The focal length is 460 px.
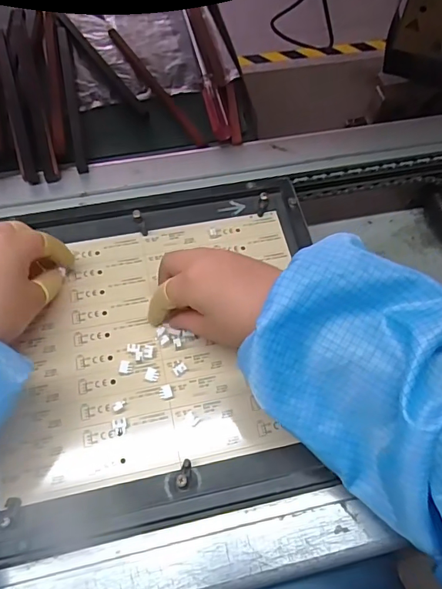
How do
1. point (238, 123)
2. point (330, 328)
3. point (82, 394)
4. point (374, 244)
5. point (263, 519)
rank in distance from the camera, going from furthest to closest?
point (374, 244)
point (238, 123)
point (82, 394)
point (263, 519)
point (330, 328)

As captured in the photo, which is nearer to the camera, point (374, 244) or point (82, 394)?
point (82, 394)

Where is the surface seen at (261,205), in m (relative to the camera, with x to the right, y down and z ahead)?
(0.038, -0.085, 0.434)

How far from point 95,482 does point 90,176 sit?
27.4 cm

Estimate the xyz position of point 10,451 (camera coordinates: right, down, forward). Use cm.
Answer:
(-15.3, 11.5, 33.3)

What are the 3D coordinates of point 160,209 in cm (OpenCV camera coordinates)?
(-5.6, -7.9, 42.2)

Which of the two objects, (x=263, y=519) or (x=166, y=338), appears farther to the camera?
(x=166, y=338)

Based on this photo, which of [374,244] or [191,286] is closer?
[191,286]

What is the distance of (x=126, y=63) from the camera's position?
504 mm

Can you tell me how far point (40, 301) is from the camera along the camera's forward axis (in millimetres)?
335

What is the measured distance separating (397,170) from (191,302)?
292 millimetres

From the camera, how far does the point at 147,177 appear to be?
0.436 meters

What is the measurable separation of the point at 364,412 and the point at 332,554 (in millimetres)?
105

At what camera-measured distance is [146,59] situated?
50.9 cm

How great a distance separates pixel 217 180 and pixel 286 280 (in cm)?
19.4

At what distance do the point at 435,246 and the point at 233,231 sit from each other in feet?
0.900

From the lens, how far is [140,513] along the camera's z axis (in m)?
0.326

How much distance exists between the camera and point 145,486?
1.091 feet

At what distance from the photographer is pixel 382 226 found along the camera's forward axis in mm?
556

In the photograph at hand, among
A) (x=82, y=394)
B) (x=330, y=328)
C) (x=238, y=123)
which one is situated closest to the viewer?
(x=330, y=328)

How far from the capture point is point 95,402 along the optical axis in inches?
13.96

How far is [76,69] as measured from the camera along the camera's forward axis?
1.645ft

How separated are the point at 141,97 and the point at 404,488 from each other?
16.91 inches
